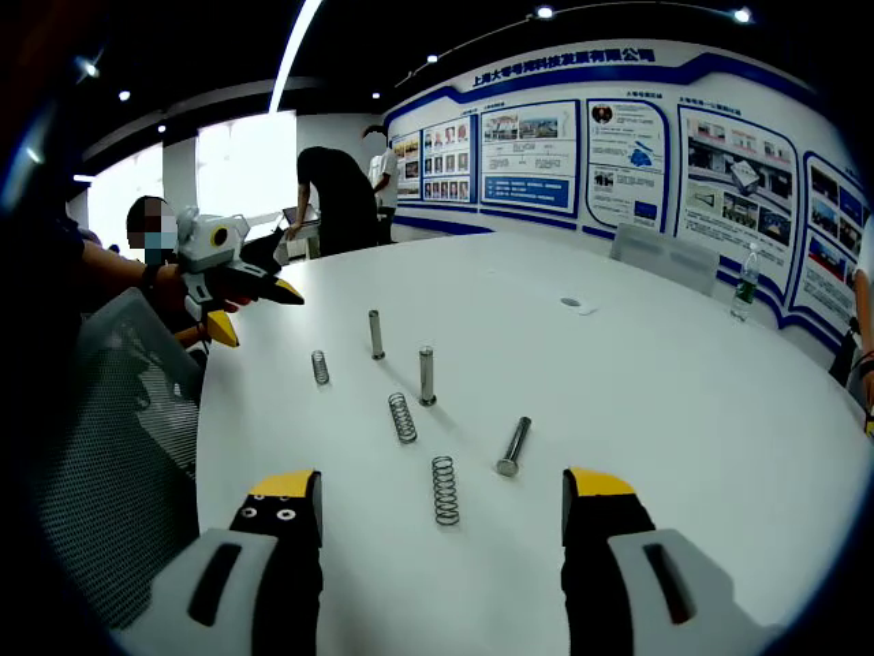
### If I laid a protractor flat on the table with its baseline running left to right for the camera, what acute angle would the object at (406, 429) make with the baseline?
72 degrees

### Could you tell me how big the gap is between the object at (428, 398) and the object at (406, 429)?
0.5 inches

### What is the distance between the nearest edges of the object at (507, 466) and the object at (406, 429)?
2.8 inches

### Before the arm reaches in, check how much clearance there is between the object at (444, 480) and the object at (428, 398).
2.6 inches

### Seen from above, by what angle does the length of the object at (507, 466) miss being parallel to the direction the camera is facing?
32 degrees

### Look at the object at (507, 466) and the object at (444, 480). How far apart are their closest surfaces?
1.2 inches

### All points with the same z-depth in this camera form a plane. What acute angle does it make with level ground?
62 degrees

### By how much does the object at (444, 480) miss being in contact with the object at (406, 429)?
1.1 inches

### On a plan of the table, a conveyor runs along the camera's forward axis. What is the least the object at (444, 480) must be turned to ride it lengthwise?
4 degrees

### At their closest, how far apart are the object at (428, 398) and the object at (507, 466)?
3.2 inches

